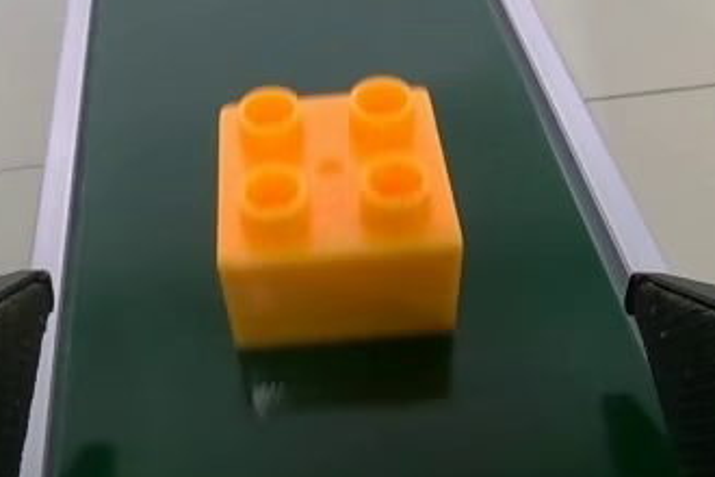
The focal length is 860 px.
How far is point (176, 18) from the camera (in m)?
0.17
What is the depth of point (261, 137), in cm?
10.9
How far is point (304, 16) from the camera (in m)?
0.17
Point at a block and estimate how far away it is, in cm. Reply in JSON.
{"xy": [341, 241], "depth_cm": 10.0}
